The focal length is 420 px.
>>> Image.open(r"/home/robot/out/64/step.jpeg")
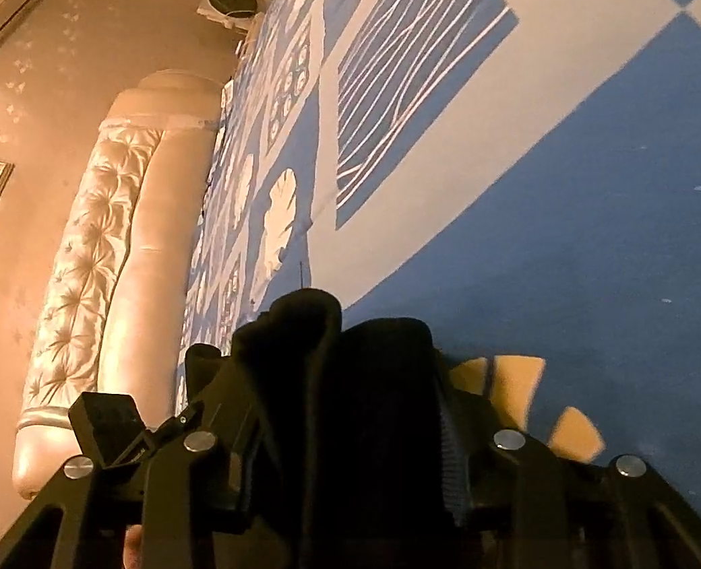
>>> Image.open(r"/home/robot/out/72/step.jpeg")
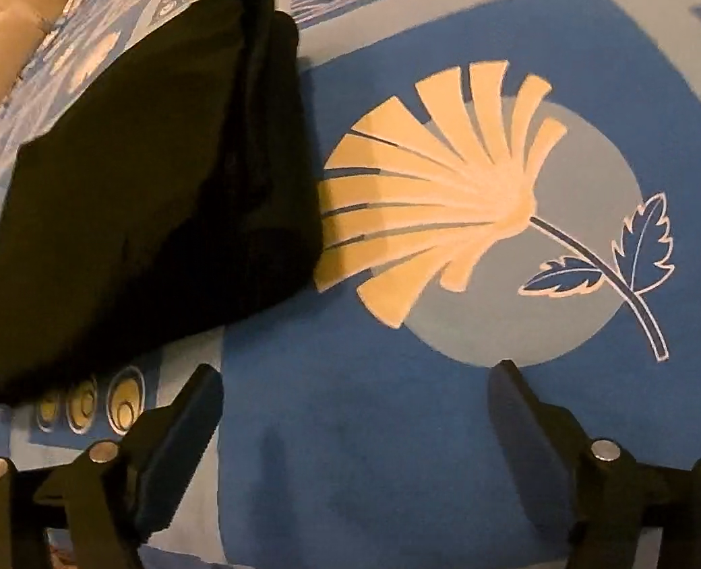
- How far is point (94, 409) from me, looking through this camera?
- 7.7 in
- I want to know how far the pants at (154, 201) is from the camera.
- 5.6 in
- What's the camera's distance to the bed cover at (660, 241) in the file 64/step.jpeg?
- 2.7 in
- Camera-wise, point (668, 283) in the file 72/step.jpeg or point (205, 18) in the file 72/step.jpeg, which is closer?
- point (668, 283) in the file 72/step.jpeg
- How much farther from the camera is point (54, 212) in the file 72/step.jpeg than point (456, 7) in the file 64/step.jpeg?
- 1.9 in
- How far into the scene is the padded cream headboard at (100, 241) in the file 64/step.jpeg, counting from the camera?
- 52.1 in
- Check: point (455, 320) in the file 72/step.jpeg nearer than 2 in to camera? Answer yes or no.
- no
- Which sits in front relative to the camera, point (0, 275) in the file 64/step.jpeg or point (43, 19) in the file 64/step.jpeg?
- point (0, 275) in the file 64/step.jpeg
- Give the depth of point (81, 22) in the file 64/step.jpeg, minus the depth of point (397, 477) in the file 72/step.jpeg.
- 69.2 in
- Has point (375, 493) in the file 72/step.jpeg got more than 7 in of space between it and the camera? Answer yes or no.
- no
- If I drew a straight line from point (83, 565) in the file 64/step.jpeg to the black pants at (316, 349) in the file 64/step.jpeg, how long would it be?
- 2.8 in
